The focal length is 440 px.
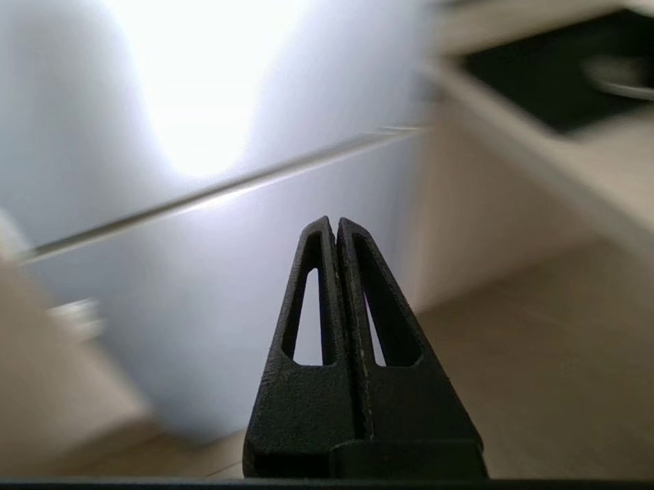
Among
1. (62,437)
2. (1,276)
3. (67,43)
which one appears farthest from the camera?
(62,437)

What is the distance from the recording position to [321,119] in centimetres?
63.9

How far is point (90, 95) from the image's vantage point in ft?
1.572

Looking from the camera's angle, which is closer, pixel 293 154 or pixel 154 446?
pixel 293 154

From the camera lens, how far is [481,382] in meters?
1.269

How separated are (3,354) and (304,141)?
65.9 cm

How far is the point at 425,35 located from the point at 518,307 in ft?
3.415

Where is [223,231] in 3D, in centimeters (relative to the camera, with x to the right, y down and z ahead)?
(-16.3, -2.2, 68.7)

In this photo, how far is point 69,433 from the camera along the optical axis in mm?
991

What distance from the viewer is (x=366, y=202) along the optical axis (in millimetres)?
789

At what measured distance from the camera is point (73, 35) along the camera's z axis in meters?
0.436

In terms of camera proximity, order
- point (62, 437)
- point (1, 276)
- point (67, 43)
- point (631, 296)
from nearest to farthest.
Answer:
point (67, 43)
point (1, 276)
point (62, 437)
point (631, 296)

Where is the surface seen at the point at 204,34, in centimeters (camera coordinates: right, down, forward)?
(-14.0, -23.9, 49.3)

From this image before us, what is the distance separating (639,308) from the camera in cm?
140.1

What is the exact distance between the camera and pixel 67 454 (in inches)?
40.97

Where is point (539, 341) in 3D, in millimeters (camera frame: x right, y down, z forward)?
(623, 284, 1343)

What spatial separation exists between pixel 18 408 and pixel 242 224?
641 millimetres

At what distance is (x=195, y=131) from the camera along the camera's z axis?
1.870ft

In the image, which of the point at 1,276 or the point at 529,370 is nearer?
the point at 1,276

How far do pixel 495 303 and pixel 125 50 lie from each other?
50.53 inches

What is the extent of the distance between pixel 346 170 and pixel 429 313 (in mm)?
814

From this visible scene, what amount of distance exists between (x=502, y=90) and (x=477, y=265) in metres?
0.698

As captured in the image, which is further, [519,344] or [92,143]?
[519,344]
